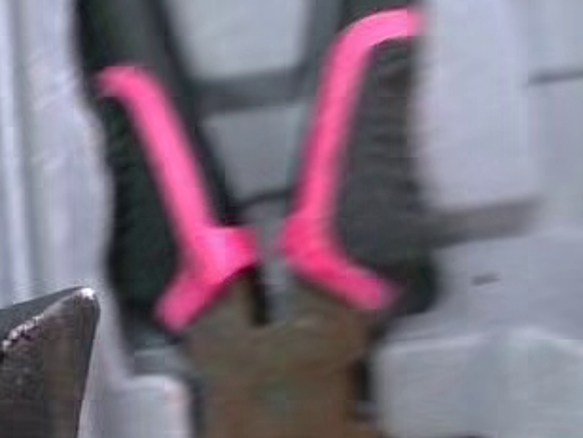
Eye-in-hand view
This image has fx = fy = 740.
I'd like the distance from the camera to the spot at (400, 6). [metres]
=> 0.11 metres
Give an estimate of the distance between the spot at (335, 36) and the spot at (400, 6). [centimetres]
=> 1 centimetre
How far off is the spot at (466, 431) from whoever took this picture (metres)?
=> 0.11 metres
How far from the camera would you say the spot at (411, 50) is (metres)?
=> 0.11 metres
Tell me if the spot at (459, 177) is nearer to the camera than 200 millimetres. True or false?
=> true
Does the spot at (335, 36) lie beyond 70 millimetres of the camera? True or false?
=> true
